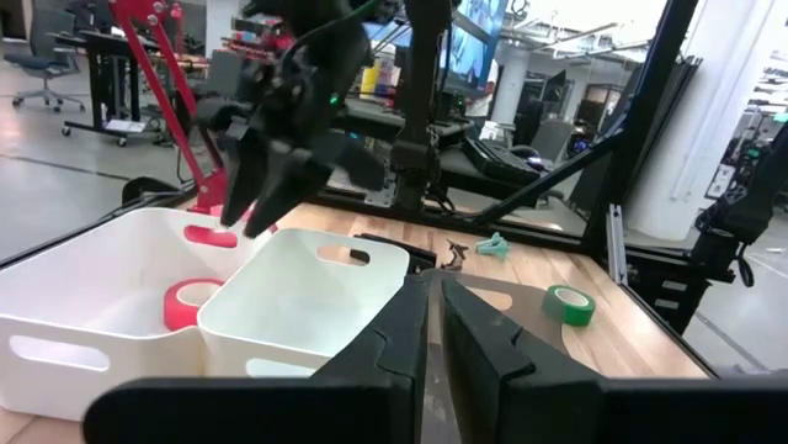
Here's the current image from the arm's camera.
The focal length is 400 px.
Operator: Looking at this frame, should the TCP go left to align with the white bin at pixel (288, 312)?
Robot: yes
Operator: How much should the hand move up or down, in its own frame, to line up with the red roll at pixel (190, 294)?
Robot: 13 centimeters down
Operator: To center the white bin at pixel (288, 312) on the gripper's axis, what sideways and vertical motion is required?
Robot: 13 centimeters left, 17 centimeters down
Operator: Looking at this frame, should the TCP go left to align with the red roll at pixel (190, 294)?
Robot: yes
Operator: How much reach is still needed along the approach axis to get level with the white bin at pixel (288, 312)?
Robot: 27 centimeters
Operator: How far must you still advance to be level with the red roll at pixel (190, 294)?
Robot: 22 centimeters
